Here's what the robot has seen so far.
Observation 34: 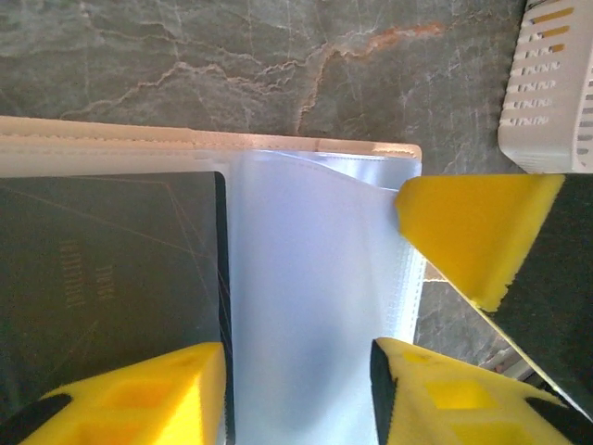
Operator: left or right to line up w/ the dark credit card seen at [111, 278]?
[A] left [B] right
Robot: [A]
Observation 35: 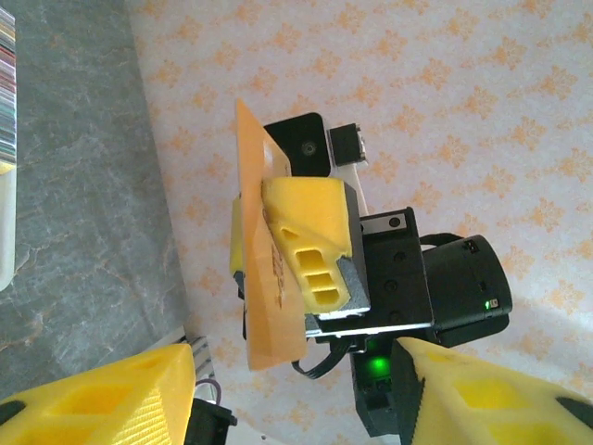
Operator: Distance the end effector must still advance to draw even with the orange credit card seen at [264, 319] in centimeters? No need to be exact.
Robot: 2 centimeters
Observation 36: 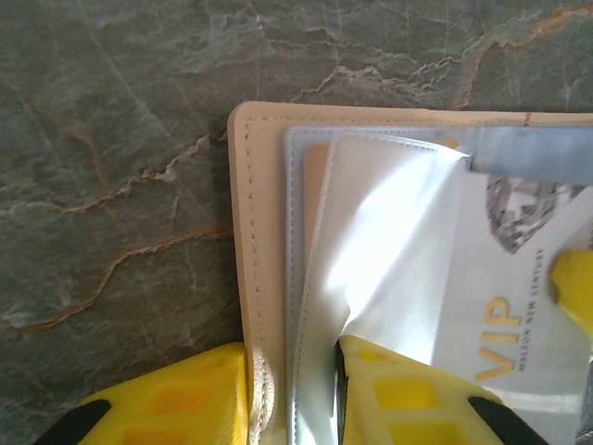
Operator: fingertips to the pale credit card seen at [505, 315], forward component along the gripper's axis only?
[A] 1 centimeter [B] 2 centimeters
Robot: [B]
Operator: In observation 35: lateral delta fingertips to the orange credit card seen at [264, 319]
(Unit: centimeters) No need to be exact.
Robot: left: 1 centimeter
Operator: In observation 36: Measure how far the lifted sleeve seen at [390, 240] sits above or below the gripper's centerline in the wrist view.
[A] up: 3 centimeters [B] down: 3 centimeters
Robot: [A]
